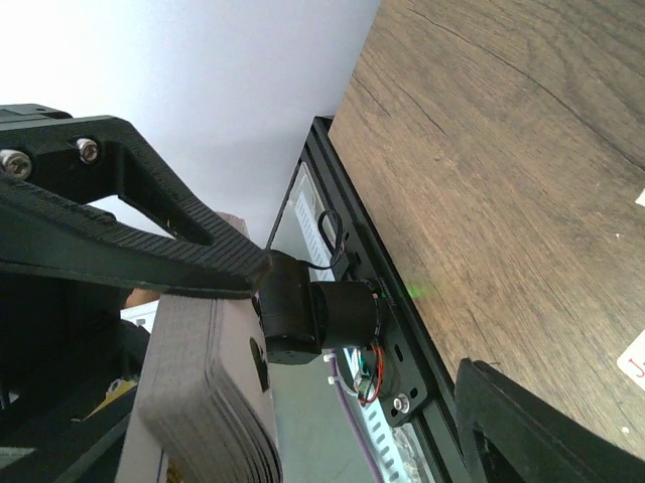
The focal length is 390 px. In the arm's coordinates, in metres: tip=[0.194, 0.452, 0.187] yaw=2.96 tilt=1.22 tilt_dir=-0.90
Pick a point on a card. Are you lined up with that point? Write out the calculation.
Card: at (632, 359)
Where the gripper would land, going straight down: (327, 383)
Offset right in the image ≈ -0.021 m, after correcting for the viewing angle (in raw pixels, the point is right of the landing spot)
Offset up in the image ≈ -0.001 m
Image right, in the arm's axes = (cos(yaw), sin(yaw)) = (cos(2.96), sin(2.96)) = (-0.984, 0.181)
Image up, in the arm's axes = (-sin(yaw), cos(yaw)) = (-0.181, -0.984)
Move = offset right * image right + offset up * image up = -0.021 * (-0.984, 0.181) + (-0.001) * (-0.181, -0.984) = (0.021, -0.003) m
Goal = tip + move = (0.194, 0.452) + (0.021, -0.003) = (0.215, 0.449) m
Length of the move = sqrt(0.021^2 + (-0.003)^2) = 0.021 m
Lined up (within 0.02 m)? 0.021 >= 0.02, so no
